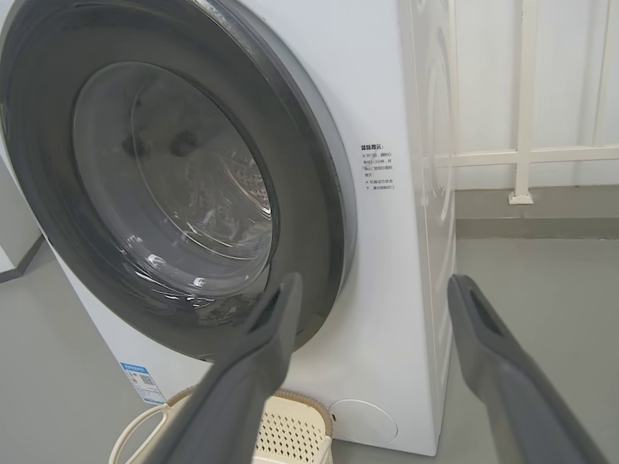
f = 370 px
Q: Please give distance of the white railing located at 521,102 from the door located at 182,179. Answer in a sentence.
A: That's roughly 0.839 metres.
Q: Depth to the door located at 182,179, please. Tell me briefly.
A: Looks like 0.496 metres.
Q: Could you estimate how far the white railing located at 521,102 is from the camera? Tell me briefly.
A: 0.871 metres, roughly.
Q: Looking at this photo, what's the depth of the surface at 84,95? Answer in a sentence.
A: The surface at 84,95 sits about 0.449 metres away.
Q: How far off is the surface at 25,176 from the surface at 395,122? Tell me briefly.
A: Around 0.467 metres, point to point.
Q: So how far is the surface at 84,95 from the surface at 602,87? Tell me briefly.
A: 1.077 metres
